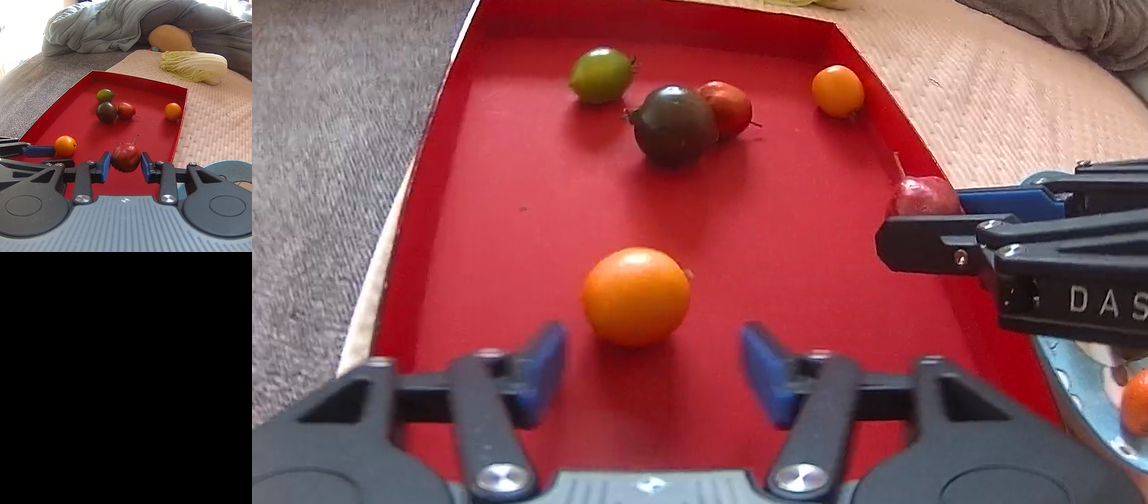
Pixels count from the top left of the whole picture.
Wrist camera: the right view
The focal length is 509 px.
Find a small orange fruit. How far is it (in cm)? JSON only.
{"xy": [838, 90], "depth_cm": 28.2}
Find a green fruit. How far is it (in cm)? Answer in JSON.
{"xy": [601, 75], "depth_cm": 25.4}
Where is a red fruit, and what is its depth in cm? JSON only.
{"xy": [728, 107], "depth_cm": 24.7}
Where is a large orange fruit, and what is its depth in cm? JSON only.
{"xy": [635, 295], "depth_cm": 16.0}
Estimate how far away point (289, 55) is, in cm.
28.7
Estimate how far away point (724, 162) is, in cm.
25.3
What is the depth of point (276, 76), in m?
0.269
